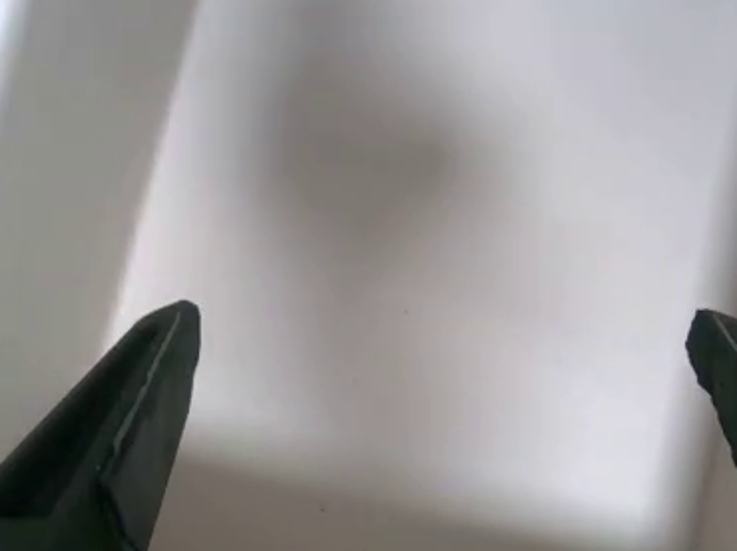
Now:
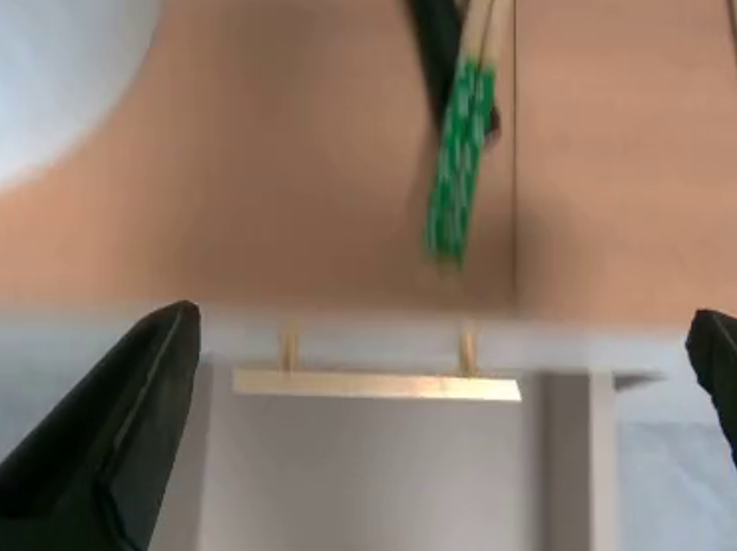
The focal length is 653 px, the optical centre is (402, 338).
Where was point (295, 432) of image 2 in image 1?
[322, 67]
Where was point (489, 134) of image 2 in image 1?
out of view
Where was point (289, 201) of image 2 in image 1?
out of view
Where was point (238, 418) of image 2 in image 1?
[226, 16]
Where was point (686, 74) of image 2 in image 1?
out of view
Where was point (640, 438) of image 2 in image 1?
out of view
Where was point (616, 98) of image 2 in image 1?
out of view
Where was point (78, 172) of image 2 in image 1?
out of view
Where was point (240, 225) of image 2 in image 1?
out of view
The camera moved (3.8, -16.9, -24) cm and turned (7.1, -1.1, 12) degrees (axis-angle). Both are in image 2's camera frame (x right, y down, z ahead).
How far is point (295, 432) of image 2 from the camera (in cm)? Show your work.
Same point in image 1: (322, 67)
Lens distortion: small
Without the rotation = (322, 67) rotated by (-7.1, 1.1, -12) degrees = (294, 178)
Shift in y = 178 - 432 = -254 px
Pixels from centre = 178 - 338 = -160 px
Depth = (focal length · move down - pixels from centre · move ahead) / shift = (653 · (-16.9) - (-160) · (-24)) / (-254) = (-11035.7 - 3840) / (-254) = -14875.7 / (-254) = 58.6 cm
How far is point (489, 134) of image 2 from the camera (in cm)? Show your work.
Same point in image 1: out of view, so can't triangulate
Depth by eye ≈ 21.7 cm
